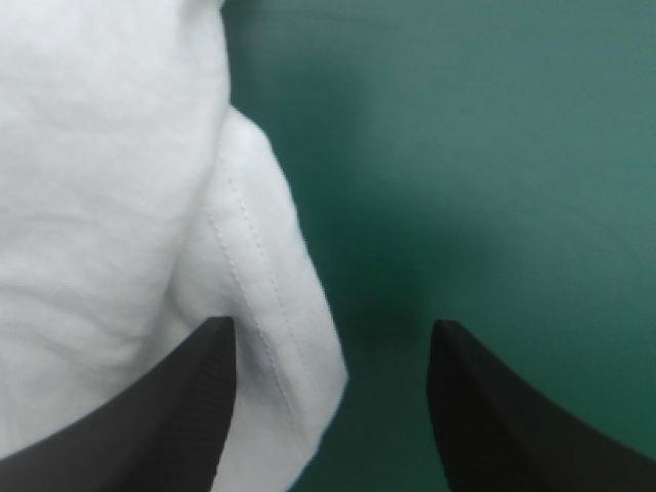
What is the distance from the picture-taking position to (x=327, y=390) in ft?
0.434

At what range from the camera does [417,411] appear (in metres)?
0.147

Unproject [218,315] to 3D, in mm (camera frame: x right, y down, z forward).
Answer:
(-27, 23, 127)

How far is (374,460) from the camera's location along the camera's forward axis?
149 millimetres

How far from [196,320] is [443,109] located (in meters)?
0.083

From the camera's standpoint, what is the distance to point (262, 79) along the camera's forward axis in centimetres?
12.4

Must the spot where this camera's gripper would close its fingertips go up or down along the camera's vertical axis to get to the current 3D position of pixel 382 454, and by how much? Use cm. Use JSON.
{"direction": "down", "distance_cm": 3.6}

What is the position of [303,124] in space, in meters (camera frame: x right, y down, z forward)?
(-0.006, -0.024, 0.127)

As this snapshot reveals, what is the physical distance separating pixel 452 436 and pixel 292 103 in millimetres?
83

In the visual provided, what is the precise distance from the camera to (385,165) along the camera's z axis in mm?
130

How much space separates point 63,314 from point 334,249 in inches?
2.68

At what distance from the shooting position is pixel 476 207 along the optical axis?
0.435 feet

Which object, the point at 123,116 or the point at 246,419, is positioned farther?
the point at 246,419

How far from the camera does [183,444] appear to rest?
85 millimetres

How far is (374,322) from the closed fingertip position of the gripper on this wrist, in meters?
0.021

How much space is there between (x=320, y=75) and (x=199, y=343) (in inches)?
2.71

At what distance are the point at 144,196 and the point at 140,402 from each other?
0.049m

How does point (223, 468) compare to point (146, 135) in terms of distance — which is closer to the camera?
point (146, 135)

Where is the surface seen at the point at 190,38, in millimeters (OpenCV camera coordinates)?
(-30, -40, 111)

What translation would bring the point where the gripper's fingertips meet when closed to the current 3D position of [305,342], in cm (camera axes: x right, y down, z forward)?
(-0.7, -0.2, 0.4)

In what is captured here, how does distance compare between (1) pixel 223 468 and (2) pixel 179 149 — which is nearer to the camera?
(2) pixel 179 149

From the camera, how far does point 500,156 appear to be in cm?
13.0

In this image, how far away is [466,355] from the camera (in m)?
0.100

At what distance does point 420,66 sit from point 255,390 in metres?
0.093

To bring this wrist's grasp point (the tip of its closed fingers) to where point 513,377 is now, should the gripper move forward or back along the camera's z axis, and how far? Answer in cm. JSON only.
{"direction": "back", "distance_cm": 3.0}
